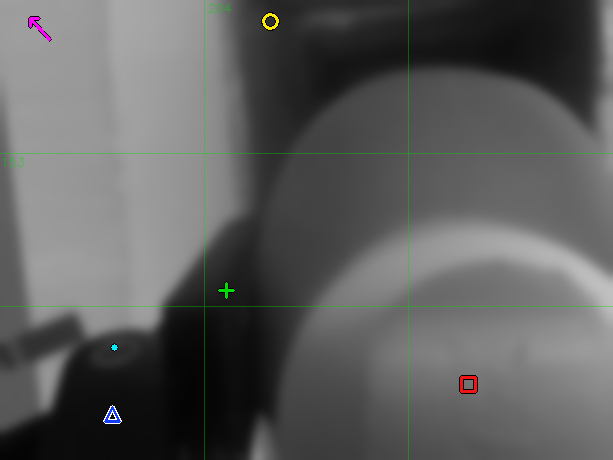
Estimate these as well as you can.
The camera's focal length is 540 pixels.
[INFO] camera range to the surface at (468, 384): 54 millimetres
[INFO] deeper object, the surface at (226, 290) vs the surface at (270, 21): the surface at (270, 21)
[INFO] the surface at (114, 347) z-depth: 77 millimetres
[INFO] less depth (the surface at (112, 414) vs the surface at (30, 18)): the surface at (112, 414)
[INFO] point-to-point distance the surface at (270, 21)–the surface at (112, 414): 150 millimetres
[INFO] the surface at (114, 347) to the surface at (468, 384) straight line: 48 millimetres
